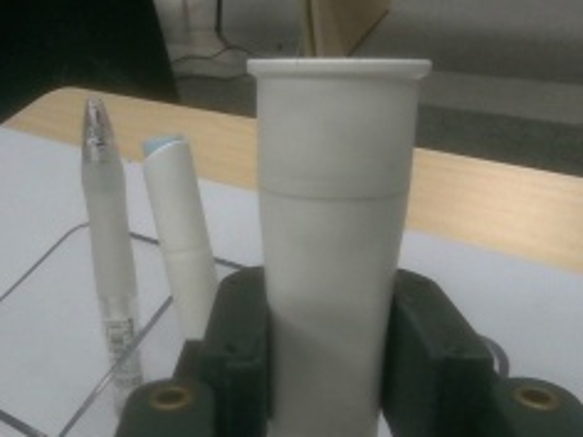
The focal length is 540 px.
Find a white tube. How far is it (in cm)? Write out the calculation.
Location: (169, 169)
Edges: (162, 242), (205, 232)
Span in the image = sqrt((205 - 162)^2 + (242 - 232)^2) = 44 px
Physical span: about 1.1 cm
Distance = focal length * physical span / span in the image = 540 * 1.1 / 44 = 13.5 cm
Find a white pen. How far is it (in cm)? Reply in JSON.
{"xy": [100, 156], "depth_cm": 14.5}
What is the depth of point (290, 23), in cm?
203.6
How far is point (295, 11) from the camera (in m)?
2.11
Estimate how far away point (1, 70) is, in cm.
105.0
